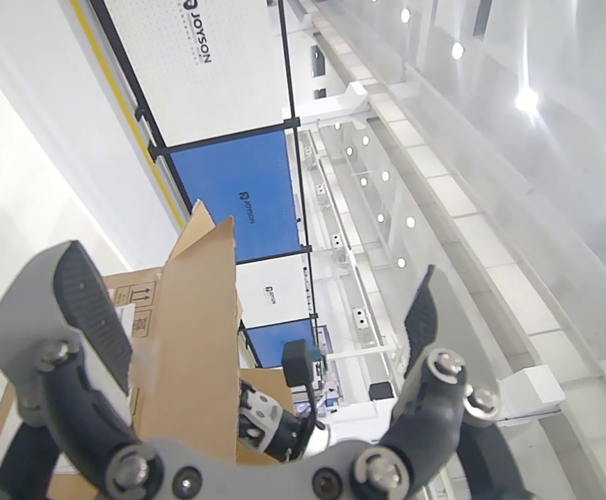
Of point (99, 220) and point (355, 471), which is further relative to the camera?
point (99, 220)

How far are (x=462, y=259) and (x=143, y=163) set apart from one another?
5478mm

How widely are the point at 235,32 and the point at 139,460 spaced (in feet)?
7.906

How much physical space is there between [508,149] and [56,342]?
6296 mm

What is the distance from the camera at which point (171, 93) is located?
2.170 metres

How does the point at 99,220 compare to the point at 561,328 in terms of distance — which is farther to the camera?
the point at 561,328

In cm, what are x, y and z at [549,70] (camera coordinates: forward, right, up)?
(441.9, 313.2, 228.7)

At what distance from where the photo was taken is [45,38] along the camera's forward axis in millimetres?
1342

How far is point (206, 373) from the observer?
25.7 cm

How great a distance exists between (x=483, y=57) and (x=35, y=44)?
5.940m

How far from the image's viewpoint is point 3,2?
108.9 centimetres

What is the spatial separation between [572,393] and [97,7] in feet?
20.833

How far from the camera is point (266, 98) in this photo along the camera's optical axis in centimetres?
232.0

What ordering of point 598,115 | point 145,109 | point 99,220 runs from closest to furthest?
point 99,220
point 145,109
point 598,115

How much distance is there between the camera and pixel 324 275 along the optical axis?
7.262 meters

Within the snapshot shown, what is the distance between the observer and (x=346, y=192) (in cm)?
808.0

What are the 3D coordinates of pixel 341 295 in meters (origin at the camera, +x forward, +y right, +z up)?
(7.147, 0.807, -0.946)

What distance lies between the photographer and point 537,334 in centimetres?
492.5

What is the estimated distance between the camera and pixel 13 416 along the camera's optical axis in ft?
0.926

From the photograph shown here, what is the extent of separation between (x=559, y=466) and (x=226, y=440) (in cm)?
647.3

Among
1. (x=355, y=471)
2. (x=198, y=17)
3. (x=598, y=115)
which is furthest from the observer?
(x=598, y=115)

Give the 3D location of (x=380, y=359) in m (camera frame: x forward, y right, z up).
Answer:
(6.879, 1.541, -2.183)

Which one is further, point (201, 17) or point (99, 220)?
point (201, 17)
